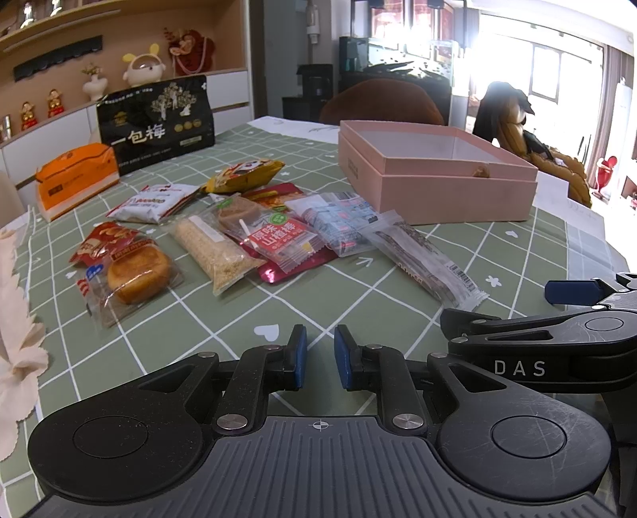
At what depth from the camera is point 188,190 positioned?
0.323 m

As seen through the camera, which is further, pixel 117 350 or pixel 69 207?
pixel 69 207

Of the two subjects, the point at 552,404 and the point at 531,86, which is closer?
the point at 552,404

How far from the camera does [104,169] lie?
0.382m

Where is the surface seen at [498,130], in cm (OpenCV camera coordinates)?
(120.2, -89.4, 158.7)

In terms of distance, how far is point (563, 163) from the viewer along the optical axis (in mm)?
1460

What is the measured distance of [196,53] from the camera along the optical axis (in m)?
1.238

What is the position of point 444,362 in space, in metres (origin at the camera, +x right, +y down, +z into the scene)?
(0.040, 0.032, 0.086)

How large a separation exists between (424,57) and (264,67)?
178.7 cm

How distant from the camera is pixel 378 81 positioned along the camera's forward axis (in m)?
1.002

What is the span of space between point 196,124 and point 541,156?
197.2 centimetres

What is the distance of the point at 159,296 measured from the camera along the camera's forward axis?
0.199 meters

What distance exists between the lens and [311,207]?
24.5 centimetres

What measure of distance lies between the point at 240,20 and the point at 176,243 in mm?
1510

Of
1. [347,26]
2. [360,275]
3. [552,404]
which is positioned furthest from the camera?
[347,26]

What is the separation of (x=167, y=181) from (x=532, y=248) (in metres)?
0.474

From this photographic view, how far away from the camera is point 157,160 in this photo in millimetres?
490

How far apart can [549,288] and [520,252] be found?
6.6cm

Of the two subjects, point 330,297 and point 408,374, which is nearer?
point 408,374

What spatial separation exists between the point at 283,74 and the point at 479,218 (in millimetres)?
3041

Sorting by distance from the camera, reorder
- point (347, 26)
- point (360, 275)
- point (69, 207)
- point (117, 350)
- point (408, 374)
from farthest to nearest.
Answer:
point (347, 26) > point (69, 207) > point (360, 275) > point (117, 350) > point (408, 374)

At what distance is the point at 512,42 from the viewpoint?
110.15 inches

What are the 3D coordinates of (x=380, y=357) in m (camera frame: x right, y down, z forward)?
(0.020, 0.032, 0.096)
